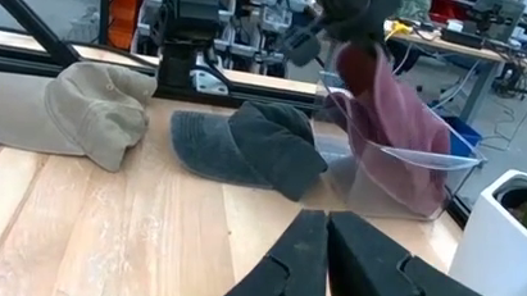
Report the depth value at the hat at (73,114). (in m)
~0.445 metres.
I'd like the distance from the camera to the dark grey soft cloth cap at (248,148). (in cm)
~49.2 centimetres.
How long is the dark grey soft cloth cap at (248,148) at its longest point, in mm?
~191 millimetres.
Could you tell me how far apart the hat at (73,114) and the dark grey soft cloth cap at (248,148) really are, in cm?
~19.2 centimetres.
